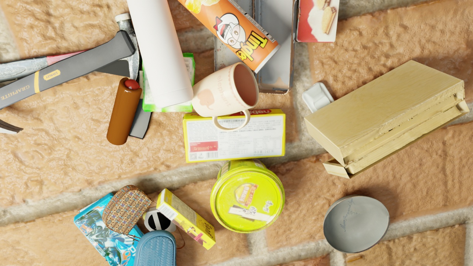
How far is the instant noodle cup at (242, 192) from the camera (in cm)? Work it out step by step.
Endpoints: (210, 196), (284, 196)
Actual size ~ 15.2 cm
Size in the image = 284 - 210 = 74 px
Focal length ~ 340 px
Distance from the camera = focal length * actual size / size in the image = 340 * 15.2 / 74 = 69.8 cm
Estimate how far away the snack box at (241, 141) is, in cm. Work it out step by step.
Endpoints: (183, 138), (285, 132)
Actual size ~ 20.4 cm
Size in the image = sqrt((285 - 183)**2 + (138 - 132)**2) = 102 px
Distance from the camera = focal length * actual size / size in the image = 340 * 20.4 / 102 = 68.0 cm
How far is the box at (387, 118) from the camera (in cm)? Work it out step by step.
Endpoints: (323, 164), (464, 88)
Actual size ~ 30.0 cm
Size in the image = sqrt((464 - 323)**2 + (164 - 88)**2) = 160 px
Distance from the camera = focal length * actual size / size in the image = 340 * 30.0 / 160 = 63.8 cm
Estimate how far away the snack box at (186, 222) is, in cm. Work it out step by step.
Endpoints: (158, 196), (215, 242)
Actual size ~ 15.7 cm
Size in the image = sqrt((215 - 158)**2 + (242 - 196)**2) = 73 px
Distance from the camera = focal length * actual size / size in the image = 340 * 15.7 / 73 = 73.1 cm
